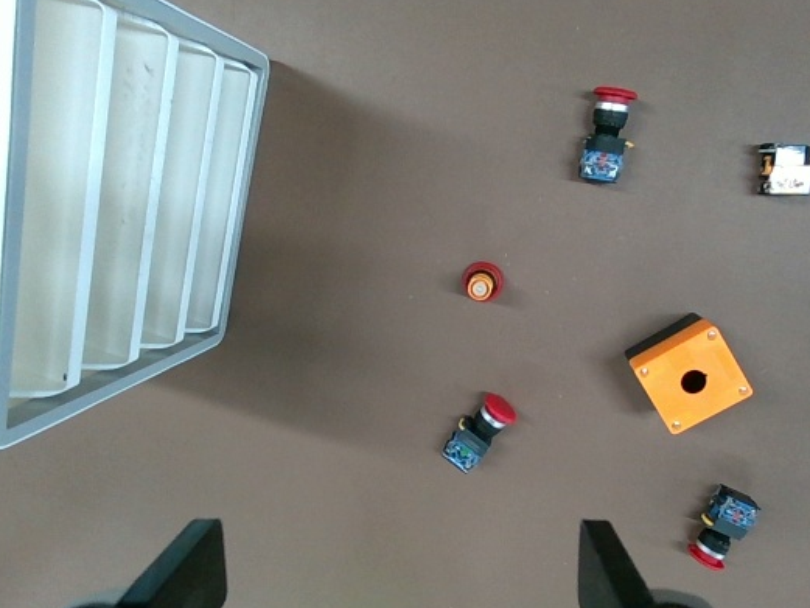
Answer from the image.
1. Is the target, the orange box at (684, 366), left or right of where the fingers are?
Right, judging by the image.
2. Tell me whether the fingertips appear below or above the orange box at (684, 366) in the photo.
In the photo, the fingertips are below the orange box at (684, 366).
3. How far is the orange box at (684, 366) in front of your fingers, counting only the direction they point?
Roughly 35.3 centimetres.
